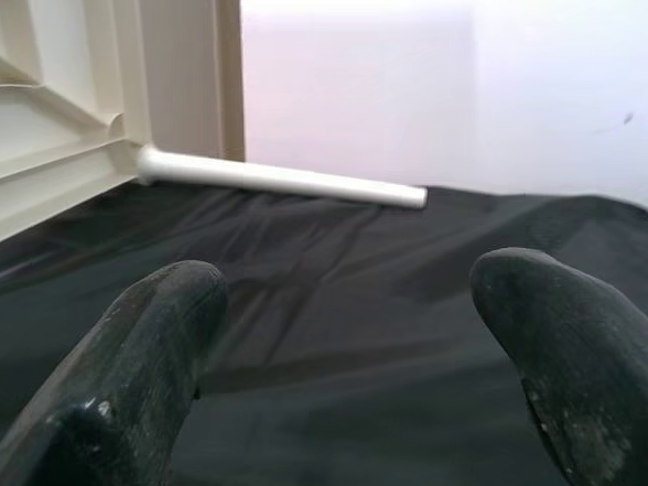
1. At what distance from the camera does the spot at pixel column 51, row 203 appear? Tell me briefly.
43.9 cm or so.
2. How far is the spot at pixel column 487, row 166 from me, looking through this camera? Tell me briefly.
Estimated at 60.8 cm.
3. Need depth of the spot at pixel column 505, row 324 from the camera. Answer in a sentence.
I'd say 8.6 cm.
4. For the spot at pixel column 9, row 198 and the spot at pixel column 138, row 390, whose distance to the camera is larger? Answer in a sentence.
I'd go with the spot at pixel column 9, row 198.
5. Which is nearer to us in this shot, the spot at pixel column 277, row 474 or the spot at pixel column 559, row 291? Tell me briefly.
The spot at pixel column 559, row 291, it seems.
